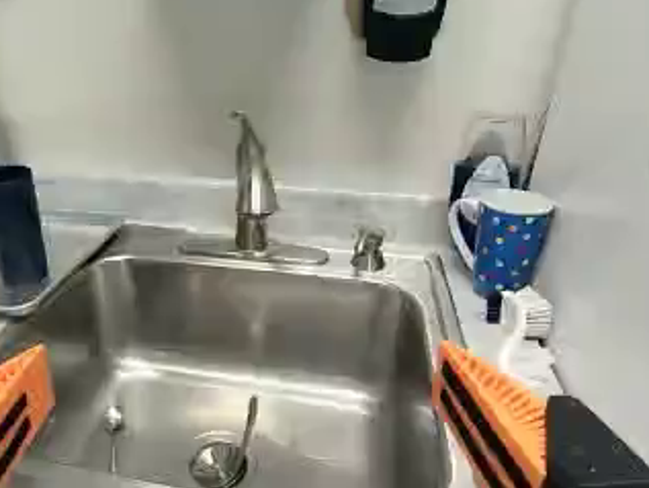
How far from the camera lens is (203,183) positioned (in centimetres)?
87.6

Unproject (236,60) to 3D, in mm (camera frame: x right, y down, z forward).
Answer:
(-146, -301, 802)

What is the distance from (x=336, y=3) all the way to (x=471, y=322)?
50.5 centimetres

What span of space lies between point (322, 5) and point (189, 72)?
0.241 metres

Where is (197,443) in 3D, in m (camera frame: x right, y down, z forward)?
(-0.195, 0.309, 0.733)

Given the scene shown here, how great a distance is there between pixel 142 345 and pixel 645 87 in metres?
0.772

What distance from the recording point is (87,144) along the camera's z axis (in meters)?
0.876

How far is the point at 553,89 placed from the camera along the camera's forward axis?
755 mm

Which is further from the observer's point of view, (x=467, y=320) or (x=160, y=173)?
(x=160, y=173)

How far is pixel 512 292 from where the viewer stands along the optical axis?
685 millimetres

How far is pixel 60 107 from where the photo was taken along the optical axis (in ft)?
2.779

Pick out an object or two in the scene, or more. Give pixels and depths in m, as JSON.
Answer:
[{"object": "blue spotted mug", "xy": [512, 236], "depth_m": 0.691}, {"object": "brushed-metal faucet", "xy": [256, 185], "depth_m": 0.584}, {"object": "small white-bristled brush", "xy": [529, 314], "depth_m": 0.648}, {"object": "rectangular stainless-steel sink", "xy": [177, 318], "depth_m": 0.826}]

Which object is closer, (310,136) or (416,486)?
(416,486)

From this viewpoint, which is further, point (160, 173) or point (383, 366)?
point (160, 173)

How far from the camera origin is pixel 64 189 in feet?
2.906

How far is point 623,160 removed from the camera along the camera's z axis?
1.779 ft

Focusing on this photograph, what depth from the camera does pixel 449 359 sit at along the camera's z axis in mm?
179

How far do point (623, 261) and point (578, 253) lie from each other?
3.68 inches
